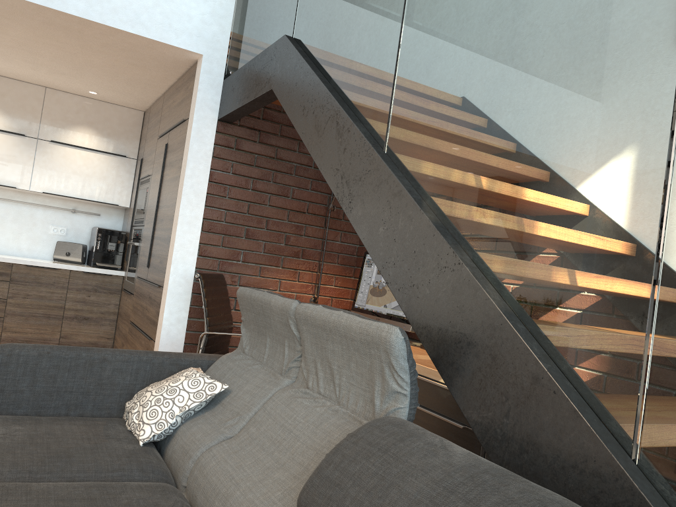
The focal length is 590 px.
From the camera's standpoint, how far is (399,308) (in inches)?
139

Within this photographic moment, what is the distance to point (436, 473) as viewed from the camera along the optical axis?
3.81ft

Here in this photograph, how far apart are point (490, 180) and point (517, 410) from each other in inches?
23.7

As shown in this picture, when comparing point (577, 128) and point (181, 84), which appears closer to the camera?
point (577, 128)

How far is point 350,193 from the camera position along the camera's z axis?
2.14 metres

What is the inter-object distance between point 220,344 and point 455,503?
2.82m

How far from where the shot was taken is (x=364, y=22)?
2.33 meters

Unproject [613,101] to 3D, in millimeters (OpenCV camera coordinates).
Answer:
(593, -327, 1259)

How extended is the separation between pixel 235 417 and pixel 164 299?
197 cm

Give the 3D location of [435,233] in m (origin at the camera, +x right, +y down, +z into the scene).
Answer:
(0.28, -0.06, 1.67)

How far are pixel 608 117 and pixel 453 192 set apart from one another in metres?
0.51

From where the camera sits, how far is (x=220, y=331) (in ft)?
12.0

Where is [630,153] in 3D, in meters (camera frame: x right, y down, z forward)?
(0.60, -0.21, 1.21)

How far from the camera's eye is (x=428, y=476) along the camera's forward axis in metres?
1.16

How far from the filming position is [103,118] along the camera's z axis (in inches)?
216

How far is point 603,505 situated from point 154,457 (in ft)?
4.79

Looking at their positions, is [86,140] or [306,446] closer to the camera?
[306,446]

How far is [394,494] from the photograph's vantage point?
1.16m

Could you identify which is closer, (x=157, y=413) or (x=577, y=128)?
(x=577, y=128)

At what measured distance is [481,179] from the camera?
1594 millimetres

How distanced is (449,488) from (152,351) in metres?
1.74

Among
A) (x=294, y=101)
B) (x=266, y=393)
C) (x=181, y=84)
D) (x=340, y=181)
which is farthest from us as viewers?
(x=181, y=84)

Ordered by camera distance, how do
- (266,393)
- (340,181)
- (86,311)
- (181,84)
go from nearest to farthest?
(266,393), (340,181), (181,84), (86,311)
